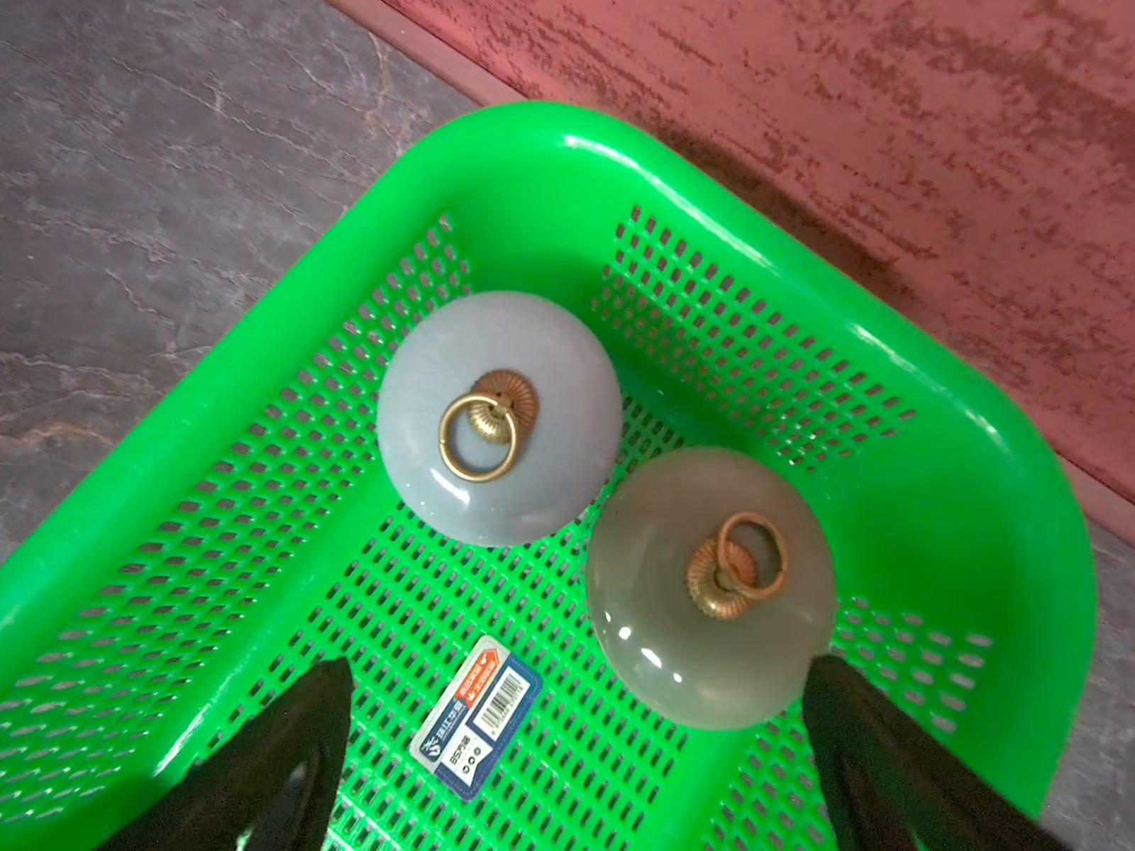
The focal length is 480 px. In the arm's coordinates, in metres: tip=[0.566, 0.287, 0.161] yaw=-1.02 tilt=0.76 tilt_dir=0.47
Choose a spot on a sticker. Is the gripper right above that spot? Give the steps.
Sticker: pixel (481, 718)
Spot straight below the gripper: (549, 623)
Gap right in the picture ≈ -0.029 m
Gap up in the picture ≈ -0.036 m
Picture right, in the arm's axes = (cos(yaw), sin(yaw)) = (cos(-1.02), sin(-1.02)) = (0.523, -0.852)
Picture up, in the arm's axes = (-sin(yaw), cos(yaw)) = (0.852, 0.523)
Move = gap right × picture right + gap up × picture up = -0.029 × (0.523, -0.852) + (-0.036) × (0.852, 0.523) = (-0.046, 0.006) m
Goal = tip + move = (0.566, 0.287) + (-0.046, 0.006) = (0.520, 0.293) m
Distance to move = √((-0.046)² + 0.006²) = 0.046 m
Lined up (within 0.02 m)? 0.046 ≥ 0.02, so no
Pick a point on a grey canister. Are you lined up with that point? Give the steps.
Grey canister: pixel (499, 415)
Spot straight below the gripper: (549, 623)
Gap right in the picture ≈ -0.020 m
Gap up in the picture ≈ 0.064 m
Picture right, in the arm's axes = (cos(yaw), sin(yaw)) = (cos(-1.02), sin(-1.02)) = (0.523, -0.852)
Picture up, in the arm's axes = (-sin(yaw), cos(yaw)) = (0.852, 0.523)
Move = gap right × picture right + gap up × picture up = -0.020 × (0.523, -0.852) + 0.064 × (0.852, 0.523) = (0.044, 0.051) m
Goal = tip + move = (0.566, 0.287) + (0.044, 0.051) = (0.610, 0.338) m
Distance to move = √(0.044² + 0.051²) = 0.067 m
Lined up (within 0.02 m)? 0.067 ≥ 0.02, so no
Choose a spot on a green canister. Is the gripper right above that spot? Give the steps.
Green canister: pixel (709, 586)
Spot straight below the gripper: (549, 623)
Gap right in the picture ≈ 0.043 m
Gap up in the picture ≈ 0.018 m
Picture right, in the arm's axes = (cos(yaw), sin(yaw)) = (cos(-1.02), sin(-1.02)) = (0.523, -0.852)
Picture up, in the arm's axes = (-sin(yaw), cos(yaw)) = (0.852, 0.523)
Move = gap right × picture right + gap up × picture up = 0.043 × (0.523, -0.852) + 0.018 × (0.852, 0.523) = (0.038, -0.027) m
Goal = tip + move = (0.566, 0.287) + (0.038, -0.027) = (0.604, 0.260) m
Distance to move = √(0.038² + (-0.027)²) = 0.047 m
Lined up (within 0.02 m)? 0.047 ≥ 0.02, so no
